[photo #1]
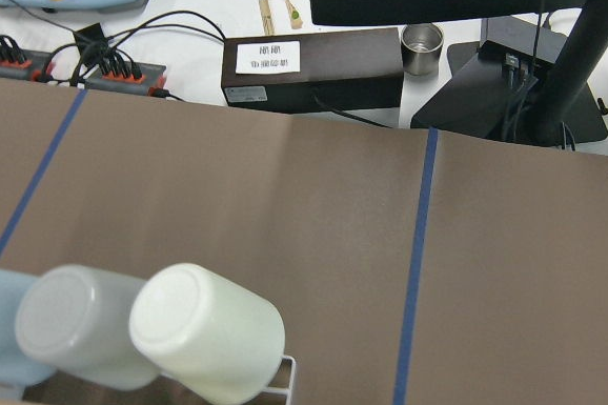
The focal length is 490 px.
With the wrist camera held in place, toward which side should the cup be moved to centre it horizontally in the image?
Right.
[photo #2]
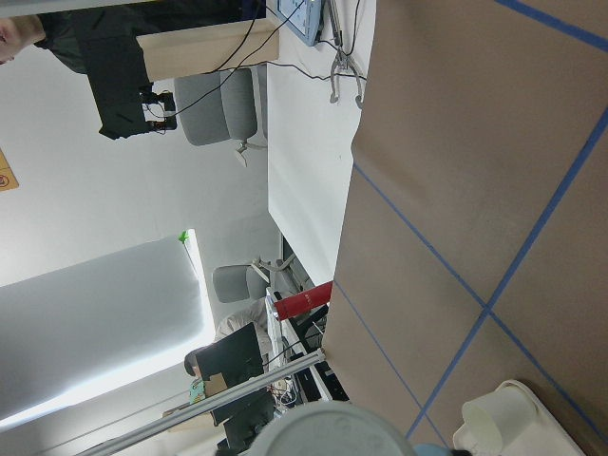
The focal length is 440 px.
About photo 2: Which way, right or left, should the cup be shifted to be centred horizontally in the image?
Left.
